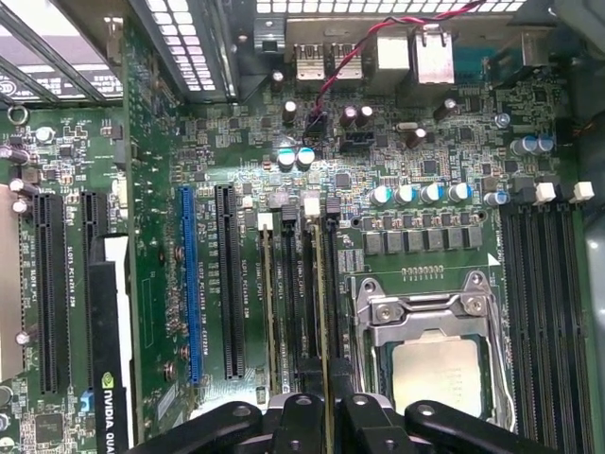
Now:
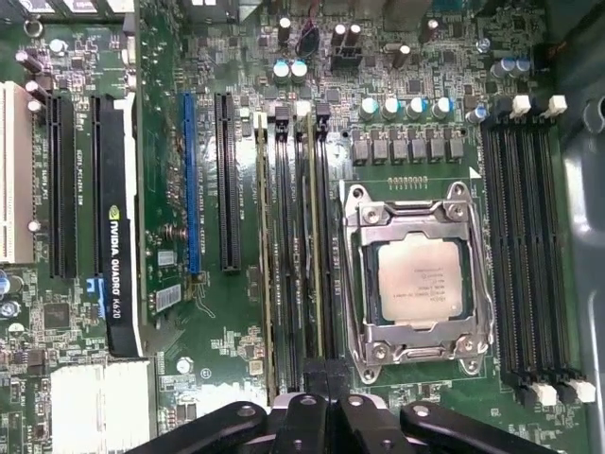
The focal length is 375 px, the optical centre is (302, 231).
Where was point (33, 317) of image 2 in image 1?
[24, 430]
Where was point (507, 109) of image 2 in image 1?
[530, 200]
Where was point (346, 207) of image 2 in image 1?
[358, 304]
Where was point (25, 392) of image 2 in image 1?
out of view
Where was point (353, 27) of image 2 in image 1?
[364, 110]
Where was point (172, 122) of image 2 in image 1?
[170, 237]
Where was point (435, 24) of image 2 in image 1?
[452, 103]
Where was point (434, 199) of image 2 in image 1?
[451, 291]
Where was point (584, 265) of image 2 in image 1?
out of view
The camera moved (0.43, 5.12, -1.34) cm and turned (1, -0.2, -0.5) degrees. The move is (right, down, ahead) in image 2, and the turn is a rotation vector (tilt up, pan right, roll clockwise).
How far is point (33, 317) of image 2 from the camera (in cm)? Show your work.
In image 1: (24, 430)
Lens distortion: small
Without the rotation = (24, 430) rotated by (-1, 0.2, 0.5) degrees = (22, 435)
Parallax in y = 435 − 317 = 118 px
Pixels from centre = 435 − 231 = 204 px
Depth = (focal length × move down − pixels from centre × move ahead) ÷ parallax = (375 × 5.12 − 204 × (-1.34)) ÷ 118 = (1920 − (-273.36)) ÷ 118 = 2193.36 ÷ 118 = 18.6 cm
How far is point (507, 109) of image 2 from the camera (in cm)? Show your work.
In image 1: (530, 200)
Lens distortion: small
Without the rotation = (530, 200) rotated by (-1, 0.2, 0.5) degrees = (532, 209)
Parallax in y = 209 − 109 = 100 px
Pixels from centre = 209 − 231 = -22 px
Depth = (focal length × move down − pixels from centre × move ahead) ÷ parallax = (375 × 5.12 − (-22) × (-1.34)) ÷ 100 = (1920 − 29.48) ÷ 100 = 1890.52 ÷ 100 = 18.9 cm
